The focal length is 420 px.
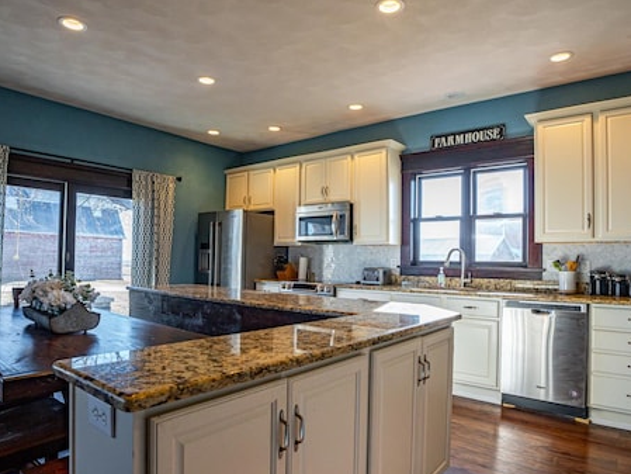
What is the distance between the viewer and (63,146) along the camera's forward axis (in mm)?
4418

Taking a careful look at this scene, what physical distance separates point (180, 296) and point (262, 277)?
243 centimetres

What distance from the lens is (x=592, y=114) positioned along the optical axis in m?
3.41

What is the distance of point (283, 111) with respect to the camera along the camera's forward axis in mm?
4594

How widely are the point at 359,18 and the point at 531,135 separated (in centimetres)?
208

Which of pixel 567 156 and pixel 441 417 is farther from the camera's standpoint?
pixel 567 156

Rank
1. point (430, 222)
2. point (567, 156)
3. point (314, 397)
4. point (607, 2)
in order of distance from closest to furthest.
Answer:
point (314, 397) < point (607, 2) < point (567, 156) < point (430, 222)

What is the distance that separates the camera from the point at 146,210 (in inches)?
198

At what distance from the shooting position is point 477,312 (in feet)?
11.6

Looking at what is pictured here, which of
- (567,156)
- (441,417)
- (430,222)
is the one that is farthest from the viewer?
(430,222)

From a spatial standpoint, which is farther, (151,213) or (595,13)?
(151,213)

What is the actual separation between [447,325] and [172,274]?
13.7 feet

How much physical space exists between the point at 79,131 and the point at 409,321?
14.0ft

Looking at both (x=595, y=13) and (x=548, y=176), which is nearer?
(x=595, y=13)

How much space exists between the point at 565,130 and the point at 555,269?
1164 mm

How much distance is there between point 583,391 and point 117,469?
3.29 m

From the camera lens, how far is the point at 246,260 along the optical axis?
513 centimetres

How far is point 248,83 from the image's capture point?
3.86m

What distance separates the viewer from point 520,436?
9.18ft

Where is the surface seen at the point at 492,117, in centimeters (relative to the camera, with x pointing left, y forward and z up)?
(-171, 416, 114)

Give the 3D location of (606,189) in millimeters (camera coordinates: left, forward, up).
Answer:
(-2257, 3333, 365)

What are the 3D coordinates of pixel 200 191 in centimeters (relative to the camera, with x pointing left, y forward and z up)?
(157, 578, 60)

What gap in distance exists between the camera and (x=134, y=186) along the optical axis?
4929 millimetres
